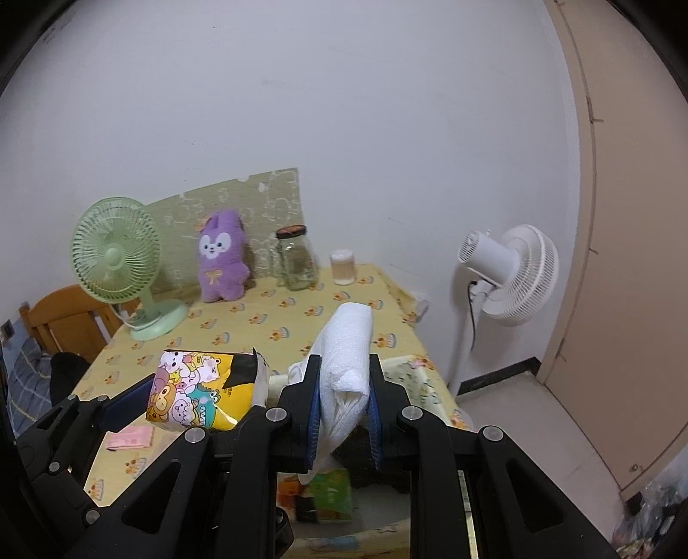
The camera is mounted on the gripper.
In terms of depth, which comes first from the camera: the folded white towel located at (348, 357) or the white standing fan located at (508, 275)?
It's the folded white towel.
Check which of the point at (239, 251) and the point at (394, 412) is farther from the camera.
The point at (239, 251) is further.
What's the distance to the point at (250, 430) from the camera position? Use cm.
The camera is 6.9 cm from the point at (250, 430).
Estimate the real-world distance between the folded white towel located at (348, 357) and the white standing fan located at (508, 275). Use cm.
Straight line: 65.1 cm.
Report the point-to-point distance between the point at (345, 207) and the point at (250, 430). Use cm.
I'd say 65.3 cm.
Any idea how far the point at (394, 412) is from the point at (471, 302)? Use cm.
Looks like 67.3 cm.
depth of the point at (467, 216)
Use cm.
Close to 70.9 cm.
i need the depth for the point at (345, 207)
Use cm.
It's roughly 66.3 cm from the lens.
